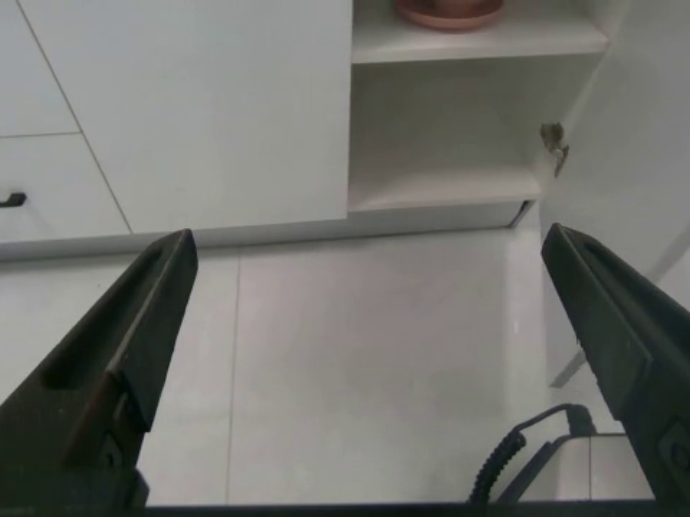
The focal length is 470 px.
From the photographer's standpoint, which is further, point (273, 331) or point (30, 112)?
point (273, 331)

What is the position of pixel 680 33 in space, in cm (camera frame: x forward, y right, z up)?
(55.6, 40.3, 27.0)

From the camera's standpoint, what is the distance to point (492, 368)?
798 mm

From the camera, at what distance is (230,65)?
60.8 centimetres

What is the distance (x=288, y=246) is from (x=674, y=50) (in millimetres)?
687

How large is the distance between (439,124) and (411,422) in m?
0.634

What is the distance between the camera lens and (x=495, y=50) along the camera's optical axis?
67.6 centimetres

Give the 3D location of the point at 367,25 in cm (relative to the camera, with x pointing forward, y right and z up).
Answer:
(71.1, 3.3, 35.8)

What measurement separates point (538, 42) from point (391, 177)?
34.1 cm

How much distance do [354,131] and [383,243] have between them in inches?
9.62

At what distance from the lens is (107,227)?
32.03 inches

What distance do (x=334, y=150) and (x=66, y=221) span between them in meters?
0.481

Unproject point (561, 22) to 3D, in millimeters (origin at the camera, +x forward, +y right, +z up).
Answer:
(722, 336, 368)

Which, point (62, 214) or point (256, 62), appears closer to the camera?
point (256, 62)

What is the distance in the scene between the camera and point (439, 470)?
68.6cm

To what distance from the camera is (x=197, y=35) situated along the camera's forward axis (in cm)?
57.2

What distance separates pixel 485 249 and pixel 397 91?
0.430 metres

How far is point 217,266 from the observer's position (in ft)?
3.002

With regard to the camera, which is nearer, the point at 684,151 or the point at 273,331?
the point at 684,151

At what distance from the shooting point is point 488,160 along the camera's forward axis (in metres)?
0.953

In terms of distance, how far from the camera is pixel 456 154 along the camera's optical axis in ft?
3.159
